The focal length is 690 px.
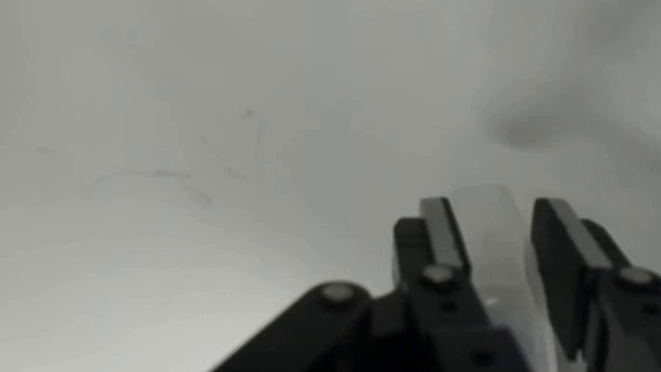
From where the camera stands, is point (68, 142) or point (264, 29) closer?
point (264, 29)

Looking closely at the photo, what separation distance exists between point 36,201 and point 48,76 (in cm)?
5.4

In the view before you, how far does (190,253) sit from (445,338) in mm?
191

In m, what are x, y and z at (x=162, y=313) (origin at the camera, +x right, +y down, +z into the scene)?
(-0.070, 0.053, 0.291)

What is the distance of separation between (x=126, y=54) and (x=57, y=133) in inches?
1.84

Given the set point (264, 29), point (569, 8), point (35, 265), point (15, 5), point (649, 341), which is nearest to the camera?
point (649, 341)

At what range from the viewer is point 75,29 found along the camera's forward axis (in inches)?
10.74

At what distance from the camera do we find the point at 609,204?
23.0cm

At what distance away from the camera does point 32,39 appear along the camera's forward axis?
0.279m

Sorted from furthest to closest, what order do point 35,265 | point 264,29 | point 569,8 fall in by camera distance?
1. point 35,265
2. point 264,29
3. point 569,8

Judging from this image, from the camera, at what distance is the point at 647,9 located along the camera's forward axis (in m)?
0.214

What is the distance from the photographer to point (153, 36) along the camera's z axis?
0.866 ft

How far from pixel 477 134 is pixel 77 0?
0.532 ft

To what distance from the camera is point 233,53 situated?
0.257 metres

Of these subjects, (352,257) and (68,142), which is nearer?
(352,257)

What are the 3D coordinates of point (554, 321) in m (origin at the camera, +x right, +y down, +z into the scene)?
(0.047, 0.028, 0.143)

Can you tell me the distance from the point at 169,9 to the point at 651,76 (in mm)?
173

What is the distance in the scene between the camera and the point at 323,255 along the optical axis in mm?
264

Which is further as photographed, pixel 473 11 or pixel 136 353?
pixel 136 353

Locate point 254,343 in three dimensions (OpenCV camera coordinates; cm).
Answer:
(-1.2, 2.4, 10.7)

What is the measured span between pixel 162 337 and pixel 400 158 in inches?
5.09

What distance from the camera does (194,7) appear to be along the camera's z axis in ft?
0.842

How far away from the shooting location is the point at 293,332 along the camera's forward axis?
0.110 meters
